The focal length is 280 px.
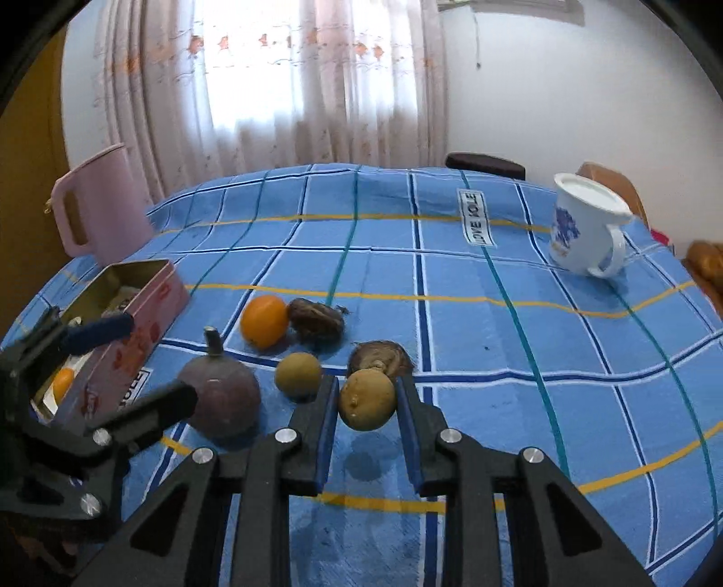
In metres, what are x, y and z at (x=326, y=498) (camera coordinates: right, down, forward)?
(-0.019, 0.092, 0.113)

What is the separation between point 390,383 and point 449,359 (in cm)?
7.4

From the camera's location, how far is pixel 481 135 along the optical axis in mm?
1858

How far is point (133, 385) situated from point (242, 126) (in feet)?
4.127

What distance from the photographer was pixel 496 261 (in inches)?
10.56

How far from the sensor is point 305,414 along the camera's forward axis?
9.2cm

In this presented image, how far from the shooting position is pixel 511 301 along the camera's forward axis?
21.4 cm

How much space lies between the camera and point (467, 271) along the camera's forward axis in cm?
25.2

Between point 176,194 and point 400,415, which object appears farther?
point 176,194

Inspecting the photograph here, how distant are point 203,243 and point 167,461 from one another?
323 mm

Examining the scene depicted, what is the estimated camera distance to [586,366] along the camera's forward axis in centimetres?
15.5

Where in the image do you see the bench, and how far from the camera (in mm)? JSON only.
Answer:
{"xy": [452, 271], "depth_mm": 252}

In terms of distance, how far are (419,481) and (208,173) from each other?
122.6 centimetres

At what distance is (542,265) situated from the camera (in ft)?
0.860

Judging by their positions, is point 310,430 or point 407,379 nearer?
point 310,430

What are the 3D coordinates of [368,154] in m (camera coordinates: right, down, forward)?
(0.027, -0.981, 1.539)

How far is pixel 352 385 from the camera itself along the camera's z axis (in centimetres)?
11.3

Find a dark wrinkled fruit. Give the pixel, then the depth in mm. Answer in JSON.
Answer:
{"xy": [316, 319], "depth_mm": 180}

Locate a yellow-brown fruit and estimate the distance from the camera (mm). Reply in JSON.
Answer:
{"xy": [367, 400], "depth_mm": 109}

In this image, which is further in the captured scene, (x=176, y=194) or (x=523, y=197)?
(x=176, y=194)
